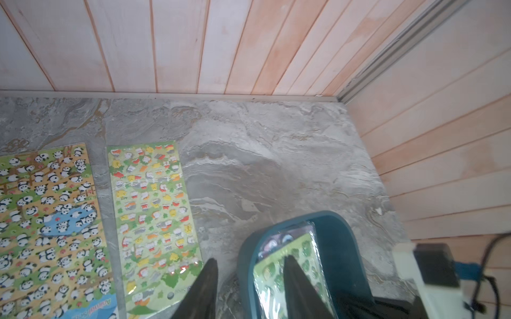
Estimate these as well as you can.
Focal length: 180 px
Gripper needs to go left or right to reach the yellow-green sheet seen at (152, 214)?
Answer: Left
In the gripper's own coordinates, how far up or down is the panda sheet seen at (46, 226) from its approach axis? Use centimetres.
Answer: 6.7 cm down
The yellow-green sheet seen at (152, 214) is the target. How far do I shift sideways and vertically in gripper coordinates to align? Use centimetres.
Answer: 14.0 cm to the left / 8.8 cm down
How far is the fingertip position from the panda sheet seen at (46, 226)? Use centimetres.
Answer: 26.4 cm
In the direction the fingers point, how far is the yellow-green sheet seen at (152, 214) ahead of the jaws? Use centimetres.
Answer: 13.3 cm
